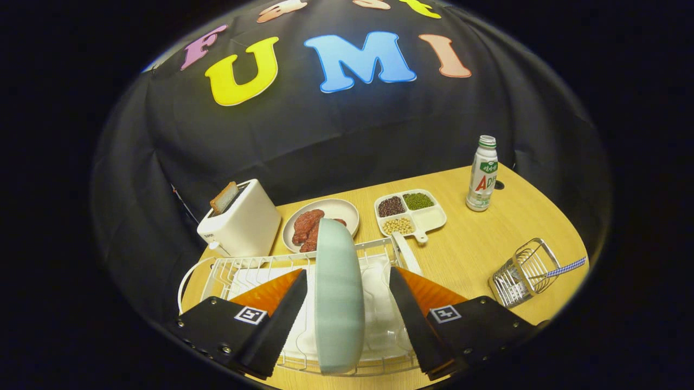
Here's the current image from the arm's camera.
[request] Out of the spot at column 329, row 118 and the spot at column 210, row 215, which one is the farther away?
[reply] The spot at column 329, row 118.
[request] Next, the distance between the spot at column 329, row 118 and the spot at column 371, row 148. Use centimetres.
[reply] About 18.6 cm.
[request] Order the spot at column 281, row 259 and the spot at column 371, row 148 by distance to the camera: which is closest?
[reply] The spot at column 281, row 259.
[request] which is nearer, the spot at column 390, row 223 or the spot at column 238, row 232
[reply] The spot at column 238, row 232.
